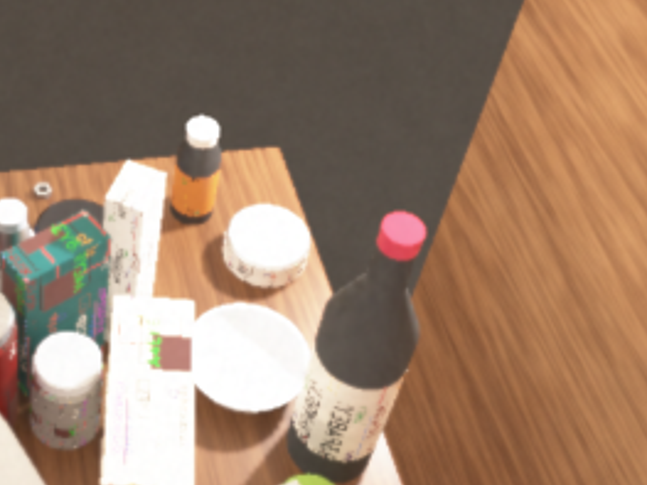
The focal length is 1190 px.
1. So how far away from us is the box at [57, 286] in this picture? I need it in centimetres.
97.8
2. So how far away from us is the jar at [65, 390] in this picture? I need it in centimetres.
96.8
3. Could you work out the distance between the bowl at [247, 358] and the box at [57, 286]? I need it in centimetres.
22.9
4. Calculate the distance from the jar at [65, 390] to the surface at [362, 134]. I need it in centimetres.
154.7
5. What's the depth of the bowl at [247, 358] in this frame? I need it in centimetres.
113.7
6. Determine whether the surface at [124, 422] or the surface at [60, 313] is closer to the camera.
surface at [124, 422]
